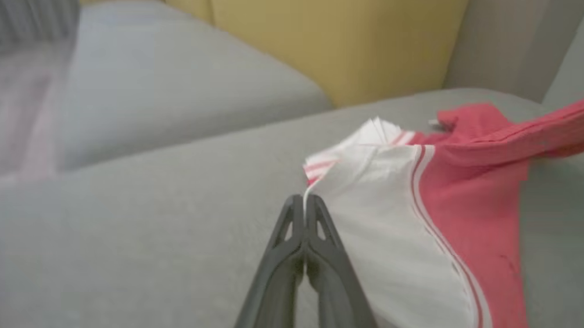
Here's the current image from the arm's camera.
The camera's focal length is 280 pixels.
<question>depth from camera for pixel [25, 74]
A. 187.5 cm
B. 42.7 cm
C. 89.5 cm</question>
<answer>A. 187.5 cm</answer>
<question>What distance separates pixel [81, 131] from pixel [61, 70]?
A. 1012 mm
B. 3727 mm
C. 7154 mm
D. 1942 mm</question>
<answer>D. 1942 mm</answer>
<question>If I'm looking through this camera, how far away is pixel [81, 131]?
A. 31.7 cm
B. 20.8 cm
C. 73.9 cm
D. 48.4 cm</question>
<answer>D. 48.4 cm</answer>
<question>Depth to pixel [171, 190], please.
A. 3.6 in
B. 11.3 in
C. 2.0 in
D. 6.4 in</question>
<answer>B. 11.3 in</answer>
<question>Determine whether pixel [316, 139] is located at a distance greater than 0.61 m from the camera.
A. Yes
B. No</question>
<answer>B. No</answer>
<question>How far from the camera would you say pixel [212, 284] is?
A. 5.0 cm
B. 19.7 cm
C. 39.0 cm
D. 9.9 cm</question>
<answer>B. 19.7 cm</answer>
